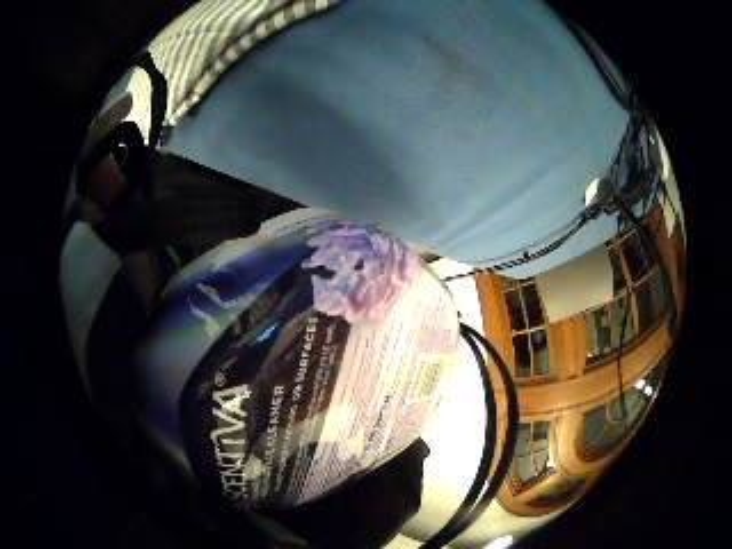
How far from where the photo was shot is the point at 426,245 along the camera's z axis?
8.77 inches
